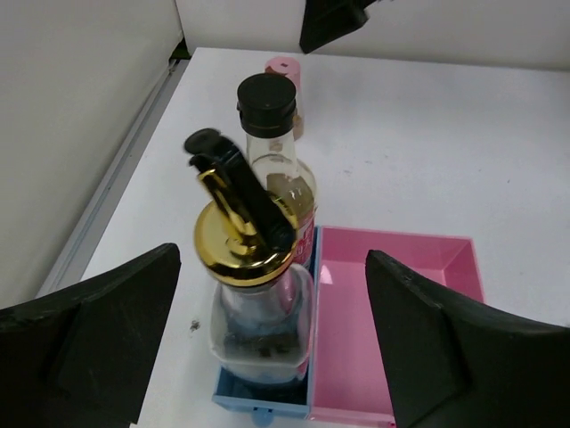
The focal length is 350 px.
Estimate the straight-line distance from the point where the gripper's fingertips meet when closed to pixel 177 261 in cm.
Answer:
4.2

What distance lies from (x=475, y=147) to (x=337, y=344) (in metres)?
0.36

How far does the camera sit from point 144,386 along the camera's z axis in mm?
119

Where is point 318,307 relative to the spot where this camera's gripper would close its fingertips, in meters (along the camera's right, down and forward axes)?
(0.041, 0.079, 0.222)

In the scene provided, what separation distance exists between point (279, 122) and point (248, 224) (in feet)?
0.30

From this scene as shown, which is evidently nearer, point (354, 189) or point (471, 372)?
point (471, 372)

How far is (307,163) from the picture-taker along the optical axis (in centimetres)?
49.5

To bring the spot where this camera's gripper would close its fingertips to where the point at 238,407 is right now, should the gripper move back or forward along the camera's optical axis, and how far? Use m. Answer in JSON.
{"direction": "forward", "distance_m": 0.136}

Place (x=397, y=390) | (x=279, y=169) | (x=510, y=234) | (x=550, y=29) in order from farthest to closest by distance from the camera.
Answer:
(x=550, y=29) > (x=510, y=234) > (x=279, y=169) > (x=397, y=390)

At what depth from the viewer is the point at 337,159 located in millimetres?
500

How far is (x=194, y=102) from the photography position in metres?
0.57

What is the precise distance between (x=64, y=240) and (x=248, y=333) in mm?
362

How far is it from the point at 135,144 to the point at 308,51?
0.32 metres

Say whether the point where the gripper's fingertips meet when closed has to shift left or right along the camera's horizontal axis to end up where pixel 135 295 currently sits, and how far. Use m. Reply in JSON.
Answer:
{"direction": "left", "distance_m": 0.041}

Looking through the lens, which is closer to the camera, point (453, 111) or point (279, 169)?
point (279, 169)

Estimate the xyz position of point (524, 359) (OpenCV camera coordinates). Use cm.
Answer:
(3.6, 2.1, 5.2)

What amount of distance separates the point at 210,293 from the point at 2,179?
23.4cm

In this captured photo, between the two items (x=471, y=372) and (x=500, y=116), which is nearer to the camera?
(x=471, y=372)

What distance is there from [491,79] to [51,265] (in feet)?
2.41

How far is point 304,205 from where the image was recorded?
0.802ft

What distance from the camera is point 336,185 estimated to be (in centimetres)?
47.2

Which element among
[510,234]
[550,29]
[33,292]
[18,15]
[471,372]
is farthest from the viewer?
[550,29]

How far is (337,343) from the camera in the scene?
351mm

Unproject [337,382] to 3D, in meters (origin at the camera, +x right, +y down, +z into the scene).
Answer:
(0.049, 0.156, 0.331)

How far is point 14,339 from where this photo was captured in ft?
0.20

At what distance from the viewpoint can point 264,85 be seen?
18.5 cm

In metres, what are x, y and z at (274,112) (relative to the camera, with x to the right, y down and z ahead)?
(-0.005, -0.053, 0.178)
